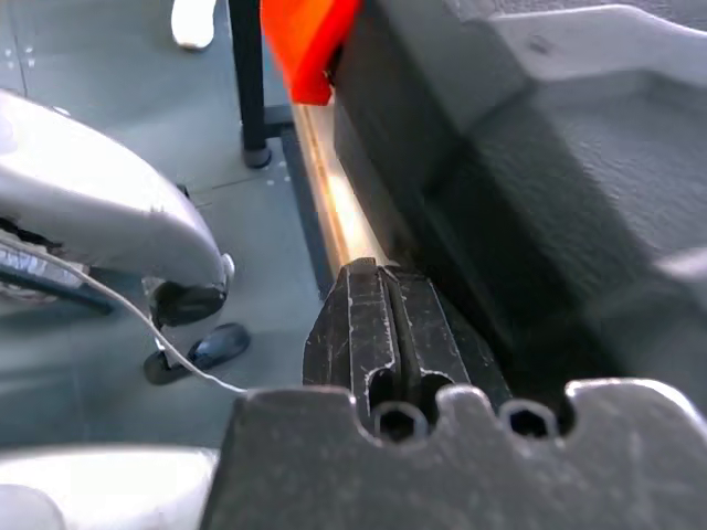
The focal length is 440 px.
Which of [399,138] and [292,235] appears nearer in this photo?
[399,138]

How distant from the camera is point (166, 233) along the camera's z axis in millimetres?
384

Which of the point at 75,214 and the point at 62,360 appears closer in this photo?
the point at 75,214

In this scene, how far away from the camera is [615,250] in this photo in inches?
3.13

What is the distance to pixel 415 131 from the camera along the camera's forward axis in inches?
4.04

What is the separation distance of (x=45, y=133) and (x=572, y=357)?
34.4cm

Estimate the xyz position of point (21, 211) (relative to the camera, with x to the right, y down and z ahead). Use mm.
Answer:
(-211, -33, 281)

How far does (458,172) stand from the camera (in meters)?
0.095

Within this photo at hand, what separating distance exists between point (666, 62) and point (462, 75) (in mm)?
63

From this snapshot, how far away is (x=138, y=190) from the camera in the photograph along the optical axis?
34.8 cm

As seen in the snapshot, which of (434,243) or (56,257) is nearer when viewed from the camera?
(434,243)

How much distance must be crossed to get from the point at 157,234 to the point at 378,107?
0.316 meters

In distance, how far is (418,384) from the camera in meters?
0.065

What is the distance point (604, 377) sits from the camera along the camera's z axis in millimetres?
73

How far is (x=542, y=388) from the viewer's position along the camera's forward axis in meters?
0.081

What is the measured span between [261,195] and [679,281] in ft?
3.120

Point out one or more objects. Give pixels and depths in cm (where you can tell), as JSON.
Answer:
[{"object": "black tool case", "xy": [530, 221], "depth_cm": 8.3}, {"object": "grey floor", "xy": [101, 66]}, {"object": "orange latch", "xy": [306, 45]}, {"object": "counter", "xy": [340, 211]}]

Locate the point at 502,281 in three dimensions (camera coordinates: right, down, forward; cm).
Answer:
(3.1, 0.4, 8.8)
